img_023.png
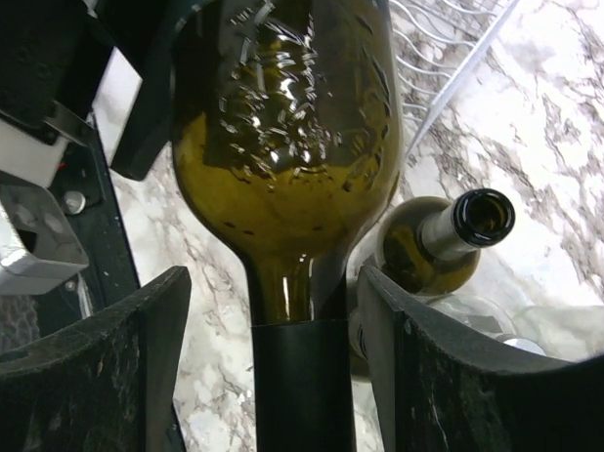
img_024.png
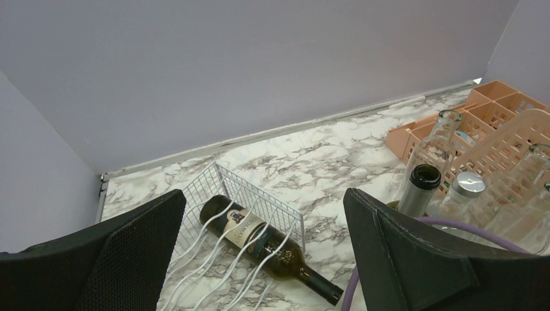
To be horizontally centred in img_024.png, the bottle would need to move left.
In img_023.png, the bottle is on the right.
